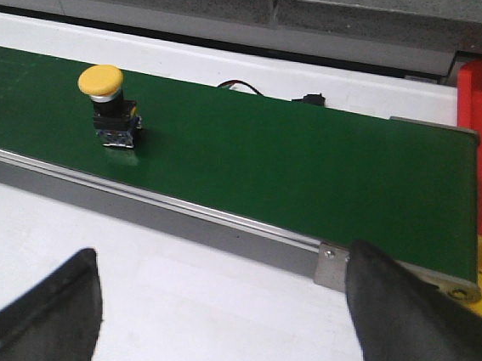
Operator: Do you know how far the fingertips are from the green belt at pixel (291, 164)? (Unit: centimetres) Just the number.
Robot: 26.5
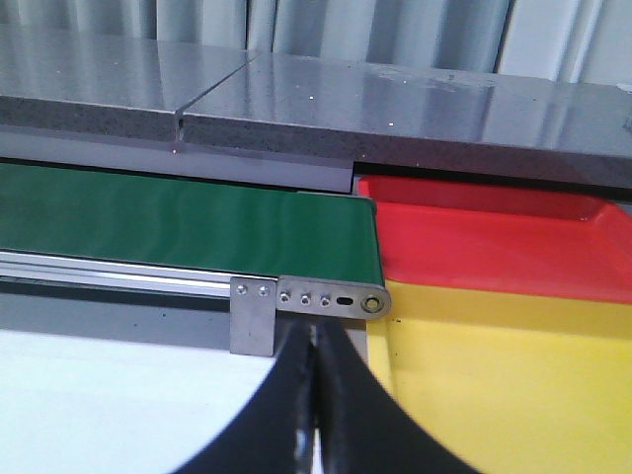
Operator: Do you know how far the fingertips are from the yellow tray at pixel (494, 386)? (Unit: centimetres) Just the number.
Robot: 28.2
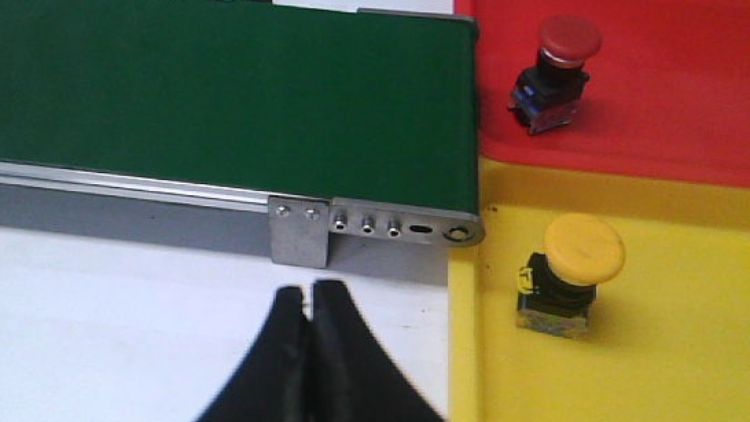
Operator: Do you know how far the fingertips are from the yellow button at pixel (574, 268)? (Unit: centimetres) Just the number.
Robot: 24.1
